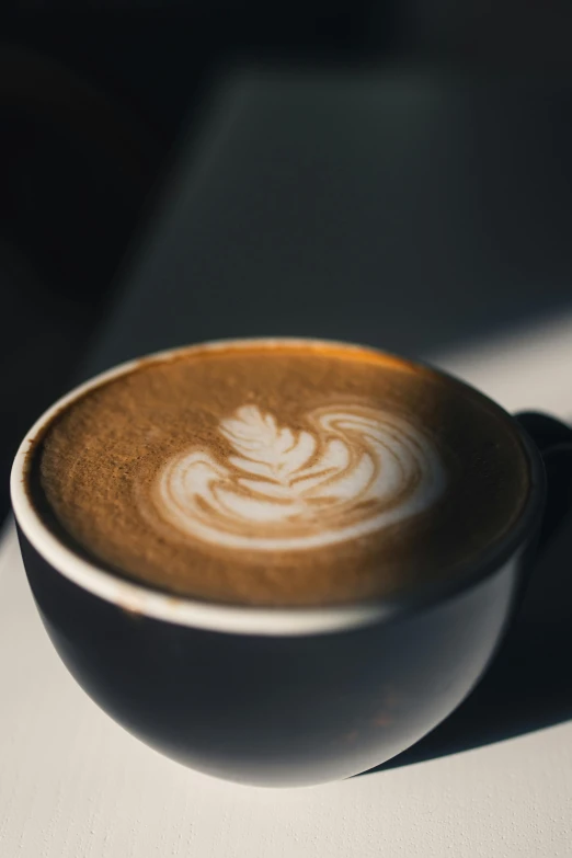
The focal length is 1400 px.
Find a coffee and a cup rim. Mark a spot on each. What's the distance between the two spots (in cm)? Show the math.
Coffee: at (281, 472), depth ≈ 28.1 cm
Cup rim: at (251, 613), depth ≈ 23.1 cm
Difference in the image plane ≈ 2.2 cm
Depth difference = 28.1 − 23.1 = 5.0 cm
Distance = √(difference in the image plane² + depth difference²) = √(2.2² + 5.0²) = 5.5 cm
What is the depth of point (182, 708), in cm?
24.3
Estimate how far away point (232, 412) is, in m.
0.299
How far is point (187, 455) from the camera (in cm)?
28.3
